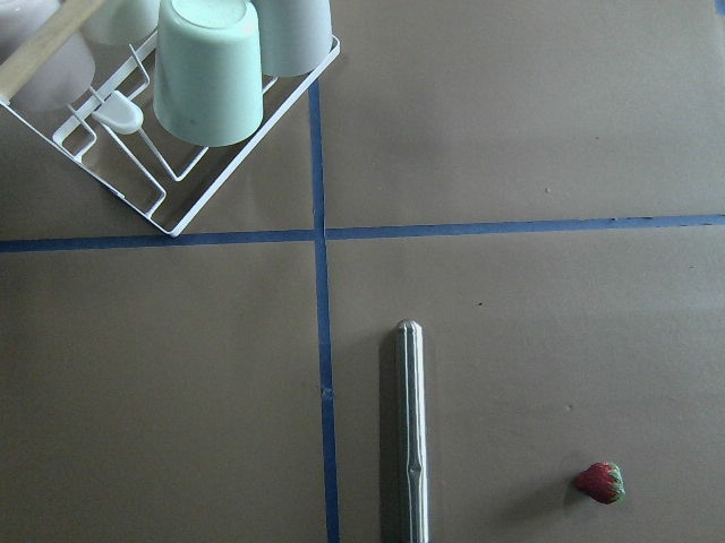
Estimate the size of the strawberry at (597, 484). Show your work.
Real size ≈ 3.5 cm
Endpoints: (578, 489), (621, 479)
Size in pixels = √((621 - 578)² + (489 - 479)²) = 44 px
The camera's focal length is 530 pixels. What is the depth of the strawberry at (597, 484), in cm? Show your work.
Distance from the camera = focal length × real size / size in pixels = 530 × 3.5 / 44 = 42.2 cm
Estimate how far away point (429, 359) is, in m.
0.444
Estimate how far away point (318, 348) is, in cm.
43.9
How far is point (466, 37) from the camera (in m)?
0.489
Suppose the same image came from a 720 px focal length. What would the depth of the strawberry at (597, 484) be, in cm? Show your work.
Distance from the camera = focal length × real size / size in pixels = 720 × 3.5 / 44 = 57.3 cm
